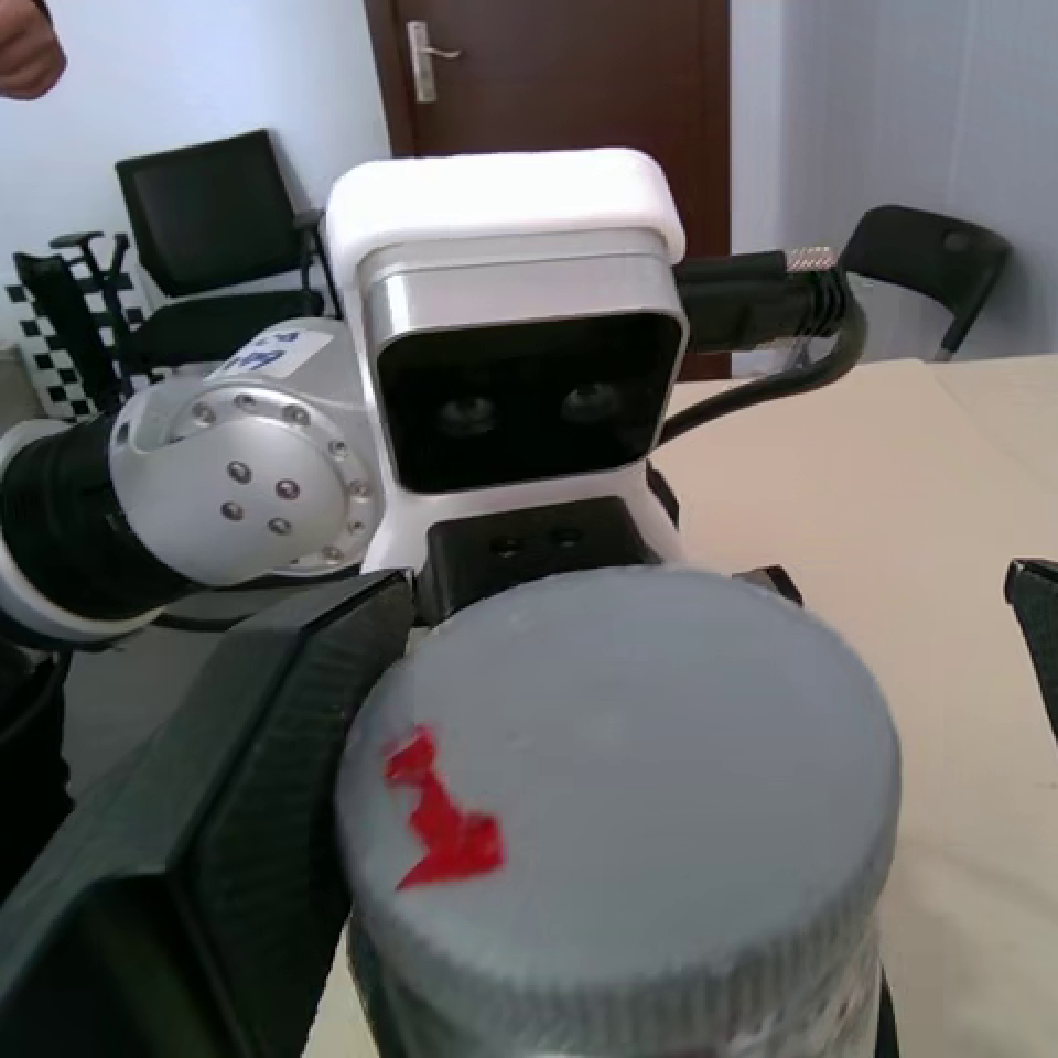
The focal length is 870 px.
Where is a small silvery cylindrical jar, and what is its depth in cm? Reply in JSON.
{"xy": [624, 858], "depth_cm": 6.5}
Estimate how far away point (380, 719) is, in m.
0.080
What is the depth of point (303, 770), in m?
0.066
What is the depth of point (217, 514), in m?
0.224
